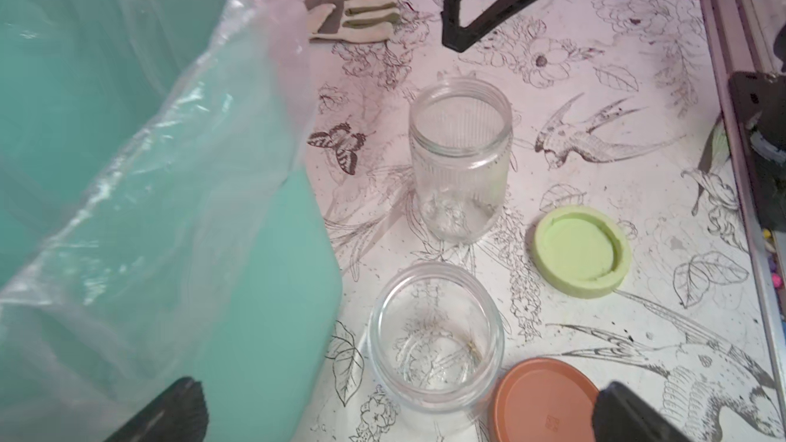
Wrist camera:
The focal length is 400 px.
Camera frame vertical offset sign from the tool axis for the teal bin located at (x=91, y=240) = up
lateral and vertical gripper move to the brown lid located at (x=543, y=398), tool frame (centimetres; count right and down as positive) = [10, 17]
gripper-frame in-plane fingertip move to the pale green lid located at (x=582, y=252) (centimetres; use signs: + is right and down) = [16, 13]
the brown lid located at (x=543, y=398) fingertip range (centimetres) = 23
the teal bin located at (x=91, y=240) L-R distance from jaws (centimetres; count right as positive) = -8
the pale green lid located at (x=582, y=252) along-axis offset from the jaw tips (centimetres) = 23
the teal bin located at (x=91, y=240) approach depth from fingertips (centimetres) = 2
